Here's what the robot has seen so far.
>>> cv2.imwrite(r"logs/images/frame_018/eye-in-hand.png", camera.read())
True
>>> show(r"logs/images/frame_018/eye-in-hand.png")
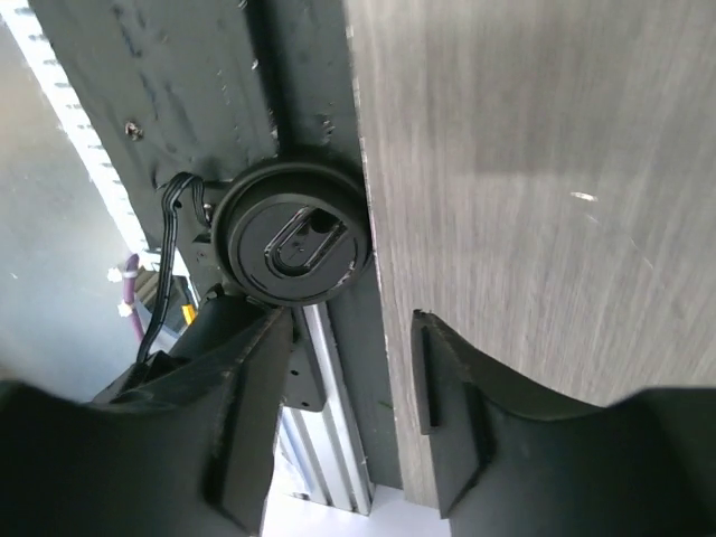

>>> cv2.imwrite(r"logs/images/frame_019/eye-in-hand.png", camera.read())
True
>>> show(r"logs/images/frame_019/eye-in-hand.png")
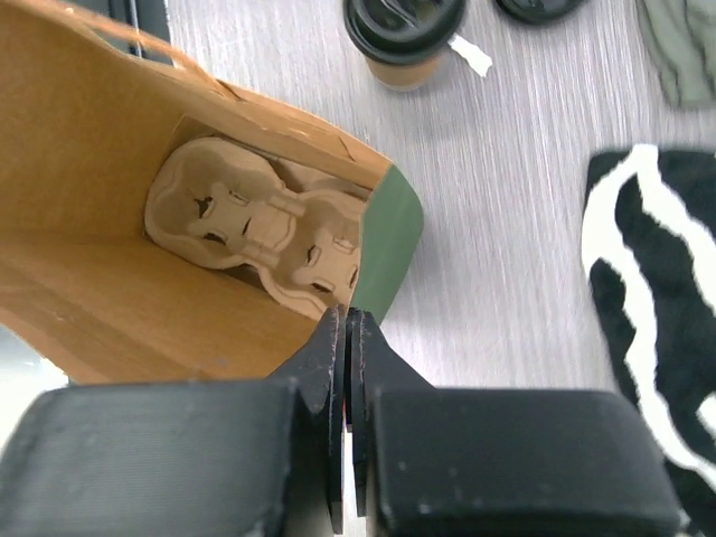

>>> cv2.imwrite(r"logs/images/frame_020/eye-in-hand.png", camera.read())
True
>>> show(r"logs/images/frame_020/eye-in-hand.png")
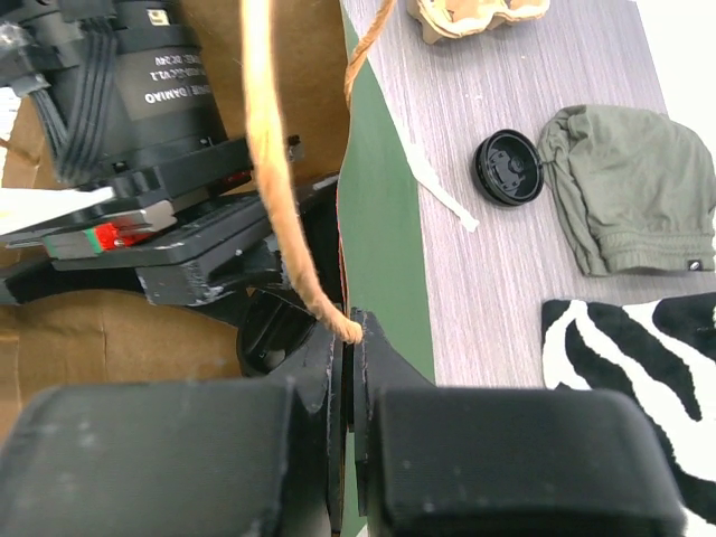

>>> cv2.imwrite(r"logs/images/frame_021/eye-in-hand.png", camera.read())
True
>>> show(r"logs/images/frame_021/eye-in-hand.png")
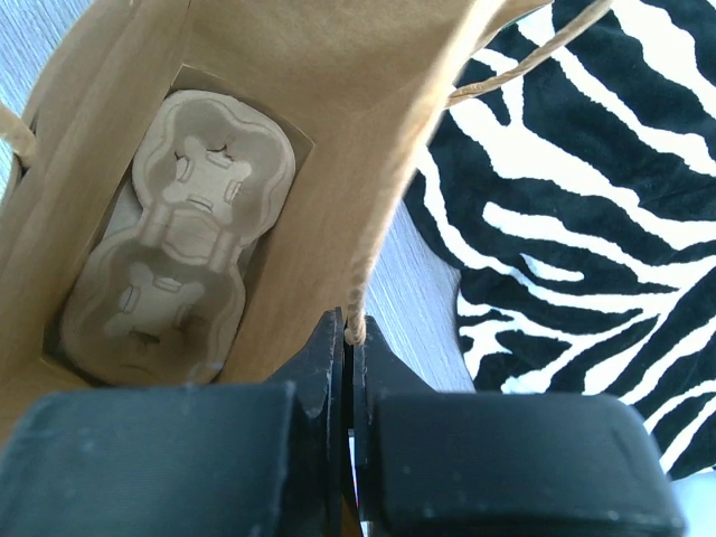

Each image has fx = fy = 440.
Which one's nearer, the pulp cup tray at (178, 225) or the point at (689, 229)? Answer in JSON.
{"value": "pulp cup tray at (178, 225)"}

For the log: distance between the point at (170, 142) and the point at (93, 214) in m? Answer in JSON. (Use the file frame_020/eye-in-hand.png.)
{"value_m": 0.035}

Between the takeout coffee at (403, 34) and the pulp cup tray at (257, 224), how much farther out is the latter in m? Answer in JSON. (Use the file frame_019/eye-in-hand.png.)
{"value_m": 0.069}

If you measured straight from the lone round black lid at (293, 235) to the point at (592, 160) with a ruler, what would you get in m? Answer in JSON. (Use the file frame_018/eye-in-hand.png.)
{"value_m": 0.139}

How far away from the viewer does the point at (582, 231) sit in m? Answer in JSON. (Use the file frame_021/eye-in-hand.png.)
{"value_m": 0.400}

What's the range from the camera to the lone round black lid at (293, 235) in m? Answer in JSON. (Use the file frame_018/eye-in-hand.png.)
{"value_m": 0.225}

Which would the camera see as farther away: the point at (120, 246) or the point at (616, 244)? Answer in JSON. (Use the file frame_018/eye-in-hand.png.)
{"value": "point at (120, 246)"}

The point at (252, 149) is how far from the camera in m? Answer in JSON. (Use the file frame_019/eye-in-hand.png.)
{"value_m": 0.347}

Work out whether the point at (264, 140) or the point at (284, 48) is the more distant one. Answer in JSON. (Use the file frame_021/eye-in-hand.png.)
{"value": "point at (264, 140)"}

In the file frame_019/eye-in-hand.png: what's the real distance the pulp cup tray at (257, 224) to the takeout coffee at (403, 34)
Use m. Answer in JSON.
{"value_m": 0.180}

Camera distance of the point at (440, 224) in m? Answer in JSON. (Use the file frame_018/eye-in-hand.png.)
{"value_m": 0.215}

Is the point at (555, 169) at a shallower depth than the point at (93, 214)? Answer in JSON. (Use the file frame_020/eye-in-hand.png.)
{"value": false}

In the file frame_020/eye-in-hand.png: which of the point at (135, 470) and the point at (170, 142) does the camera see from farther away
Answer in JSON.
{"value": "point at (170, 142)"}

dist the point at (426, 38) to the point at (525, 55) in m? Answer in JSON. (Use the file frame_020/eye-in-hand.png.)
{"value_m": 0.163}

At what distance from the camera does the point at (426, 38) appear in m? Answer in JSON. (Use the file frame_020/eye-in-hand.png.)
{"value_m": 0.547}

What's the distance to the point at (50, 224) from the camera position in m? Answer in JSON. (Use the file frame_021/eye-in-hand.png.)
{"value_m": 0.185}

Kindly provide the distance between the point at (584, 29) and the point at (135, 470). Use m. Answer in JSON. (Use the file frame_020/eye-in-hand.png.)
{"value_m": 0.835}

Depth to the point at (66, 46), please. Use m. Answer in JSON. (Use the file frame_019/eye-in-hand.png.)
{"value_m": 0.223}

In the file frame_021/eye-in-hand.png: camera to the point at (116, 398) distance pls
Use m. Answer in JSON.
{"value_m": 0.034}

